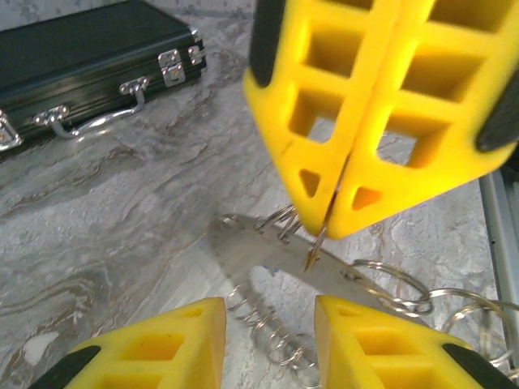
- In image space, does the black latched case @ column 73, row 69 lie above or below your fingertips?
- above
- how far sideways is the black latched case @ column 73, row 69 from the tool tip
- 208 mm left
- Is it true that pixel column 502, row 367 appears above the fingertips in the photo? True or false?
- false
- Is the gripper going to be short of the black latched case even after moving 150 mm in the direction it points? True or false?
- true
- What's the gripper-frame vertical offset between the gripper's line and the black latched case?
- 48 mm up
